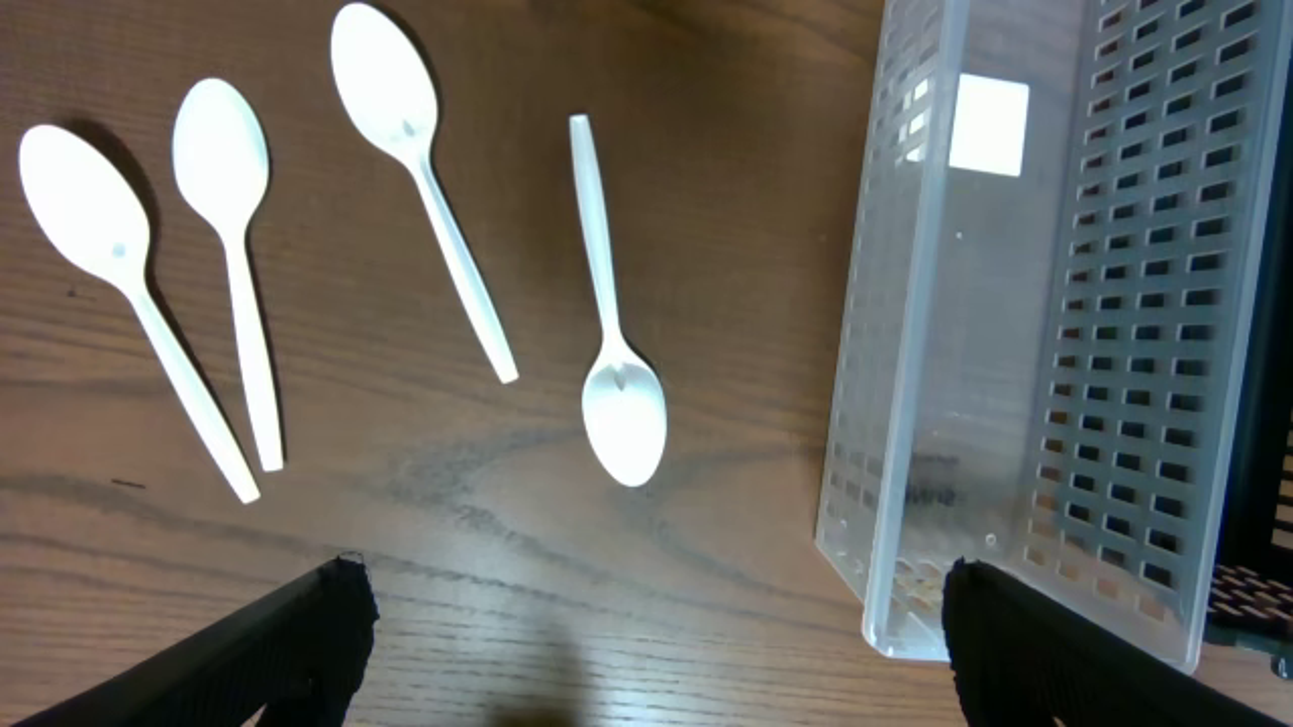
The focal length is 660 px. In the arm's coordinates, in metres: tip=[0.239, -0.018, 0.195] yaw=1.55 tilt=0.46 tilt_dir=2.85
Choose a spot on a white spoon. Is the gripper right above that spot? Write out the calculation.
White spoon: pixel (627, 423)
Where the gripper would land: (589, 432)
Error right in the image ≈ 0.017 m
Error up in the image ≈ 0.004 m
Image right, in the arm's axes = (cos(yaw), sin(yaw)) = (cos(1.55), sin(1.55)) = (0.021, 1.000)
Image up, in the arm's axes = (-sin(yaw), cos(yaw)) = (-1.000, 0.021)
Move = error right · image right + error up · image up = 0.017 · (0.021, 1.000) + 0.004 · (-1.000, 0.021) = (-0.004, 0.017) m
New position = tip + move = (0.239, -0.018) + (-0.004, 0.017) = (0.235, -0.001) m
Length of the move = √((-0.004)² + 0.017²) = 0.017 m
Lined up (within 0.02 m)? 0.017 < 0.02, so yes
